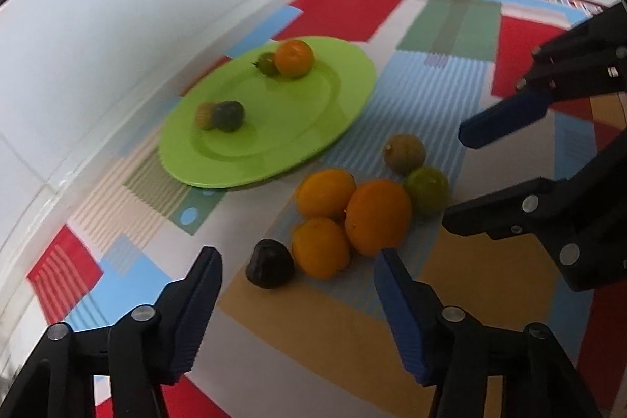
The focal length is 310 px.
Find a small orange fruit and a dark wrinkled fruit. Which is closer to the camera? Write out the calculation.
Small orange fruit: pixel (294, 58), depth ~ 29.5 cm
Dark wrinkled fruit: pixel (271, 268), depth ~ 16.8 cm
Depths: 16.8 < 29.5
Answer: dark wrinkled fruit
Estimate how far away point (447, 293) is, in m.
0.14
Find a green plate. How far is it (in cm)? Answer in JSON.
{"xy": [291, 118], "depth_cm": 27.5}
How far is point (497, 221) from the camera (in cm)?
10.3
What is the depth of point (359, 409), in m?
0.12
